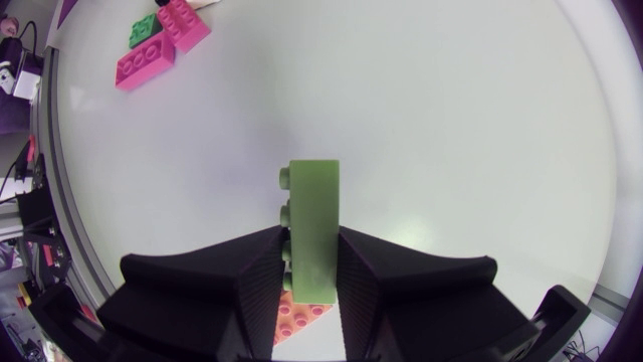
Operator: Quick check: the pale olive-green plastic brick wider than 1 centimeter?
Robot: Yes.
